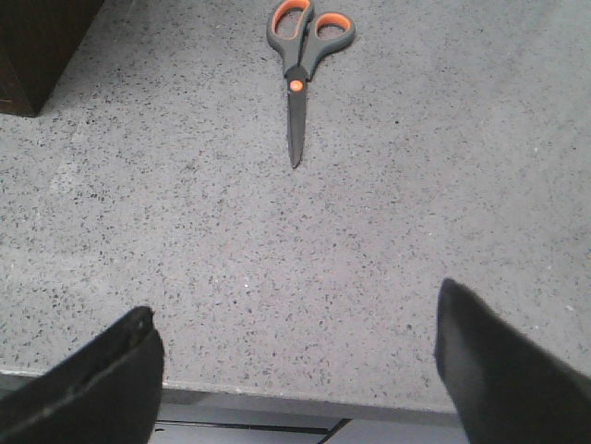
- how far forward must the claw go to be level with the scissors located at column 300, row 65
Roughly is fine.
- 30 cm.
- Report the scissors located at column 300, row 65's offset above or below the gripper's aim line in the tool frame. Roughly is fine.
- 5 cm up.
